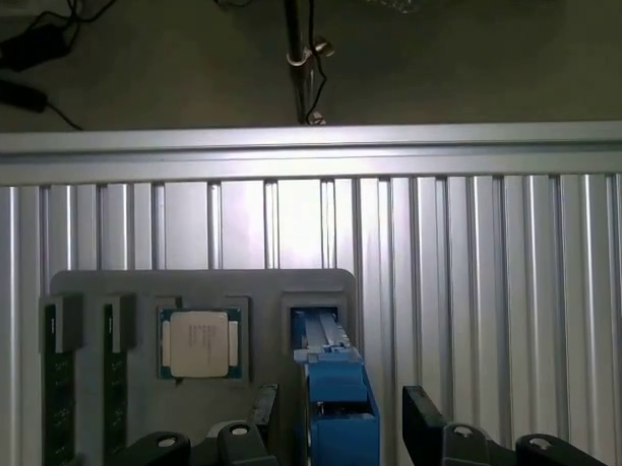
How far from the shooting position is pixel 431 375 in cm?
27.1

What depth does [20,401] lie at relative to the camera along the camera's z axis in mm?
269

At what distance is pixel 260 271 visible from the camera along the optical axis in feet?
0.876

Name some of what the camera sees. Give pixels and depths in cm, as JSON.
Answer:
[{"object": "square chip", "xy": [200, 343], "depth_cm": 25.0}, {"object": "grey tray", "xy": [138, 288], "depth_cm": 26.5}, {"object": "disk", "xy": [340, 443], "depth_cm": 11.3}]

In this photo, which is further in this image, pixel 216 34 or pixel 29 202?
pixel 216 34

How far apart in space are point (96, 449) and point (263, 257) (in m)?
0.168

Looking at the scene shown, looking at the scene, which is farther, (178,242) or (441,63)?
(441,63)

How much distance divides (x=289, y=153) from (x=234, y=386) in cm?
16.0

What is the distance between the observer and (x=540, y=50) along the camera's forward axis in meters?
1.137

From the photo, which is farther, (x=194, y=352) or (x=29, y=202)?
(x=29, y=202)

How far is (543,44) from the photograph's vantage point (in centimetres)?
113.9

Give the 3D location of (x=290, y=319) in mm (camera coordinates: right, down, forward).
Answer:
(-12, 51, 235)

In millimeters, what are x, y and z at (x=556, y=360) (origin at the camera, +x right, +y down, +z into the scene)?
(170, 89, 273)

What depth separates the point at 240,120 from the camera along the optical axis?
3.685 feet

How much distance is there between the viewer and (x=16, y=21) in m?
1.134

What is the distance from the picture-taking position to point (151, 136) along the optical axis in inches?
10.93

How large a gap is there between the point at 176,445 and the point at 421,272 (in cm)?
21.6

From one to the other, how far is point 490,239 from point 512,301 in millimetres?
46
